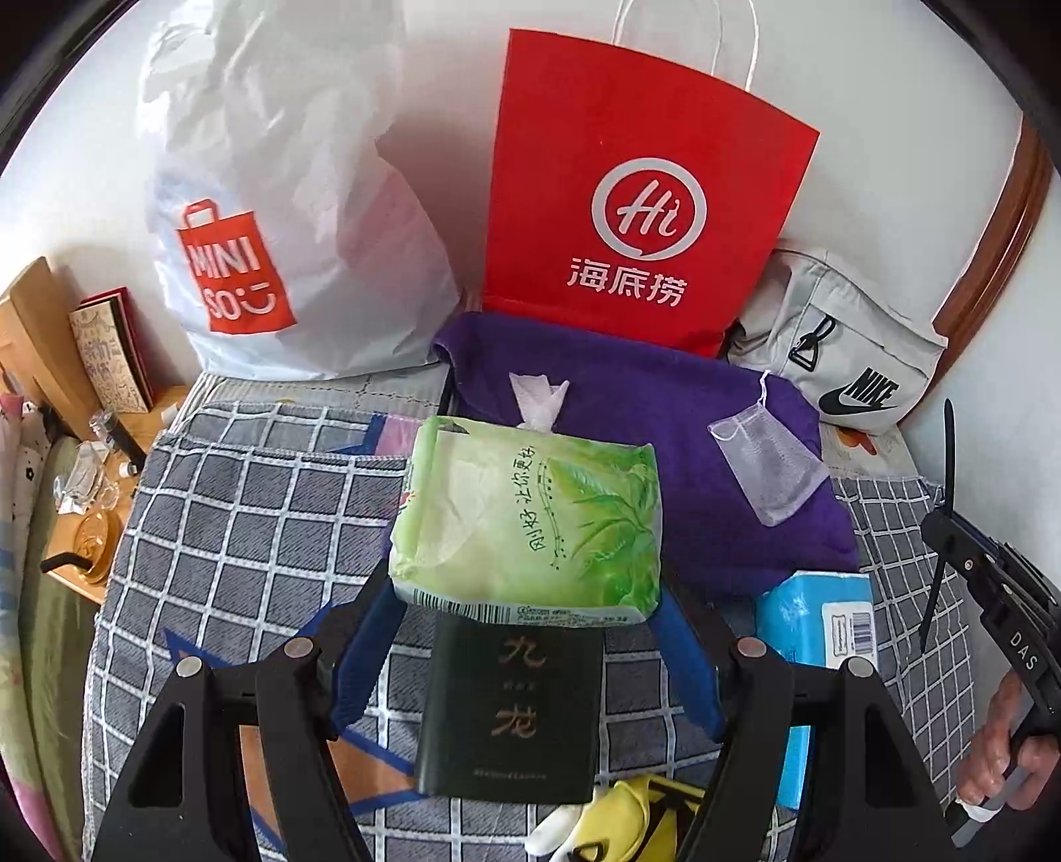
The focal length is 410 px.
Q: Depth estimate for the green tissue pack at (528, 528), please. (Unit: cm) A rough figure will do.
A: About 10 centimeters.
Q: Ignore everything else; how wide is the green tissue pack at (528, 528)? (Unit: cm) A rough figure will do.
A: Something like 7 centimeters.
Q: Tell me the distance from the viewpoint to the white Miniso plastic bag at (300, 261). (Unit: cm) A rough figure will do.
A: Its depth is about 19 centimeters.
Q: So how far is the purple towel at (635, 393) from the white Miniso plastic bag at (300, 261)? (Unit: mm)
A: roughly 280 millimeters
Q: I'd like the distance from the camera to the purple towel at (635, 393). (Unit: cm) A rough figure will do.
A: 34 centimeters.
